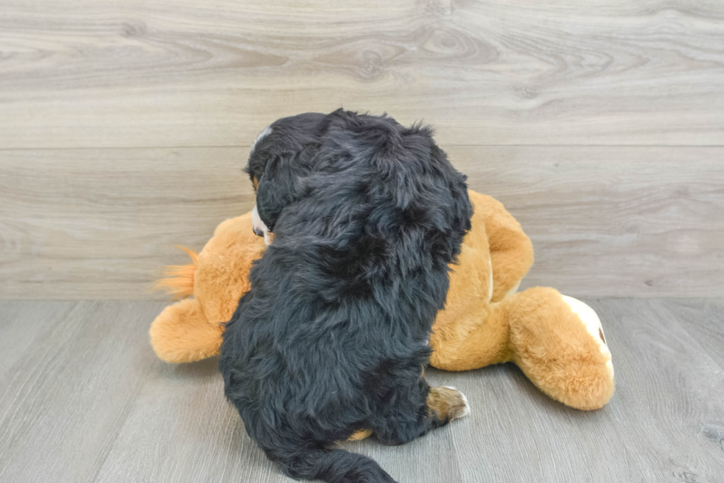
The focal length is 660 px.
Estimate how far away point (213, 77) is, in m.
0.73
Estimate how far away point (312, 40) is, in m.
0.71
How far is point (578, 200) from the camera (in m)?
0.78
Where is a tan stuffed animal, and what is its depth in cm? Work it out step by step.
Location: (457, 328)
Edge pixels: (158, 283), (601, 331)
Size in pixels = sqrt((601 - 158)**2 + (331 - 283)**2) = 446 px
True size ~ 45.0 cm
Distance from the camera = focal length * true size / size in pixels = 660 * 45.0 / 446 = 66.6 cm
